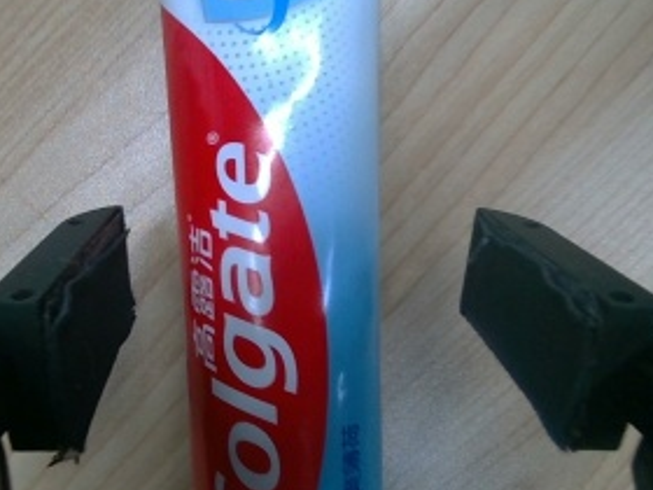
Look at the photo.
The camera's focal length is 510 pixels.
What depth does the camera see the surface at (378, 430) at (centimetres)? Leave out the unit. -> 9
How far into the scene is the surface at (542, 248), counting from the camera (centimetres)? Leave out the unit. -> 9
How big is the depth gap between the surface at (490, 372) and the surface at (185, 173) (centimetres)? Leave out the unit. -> 4
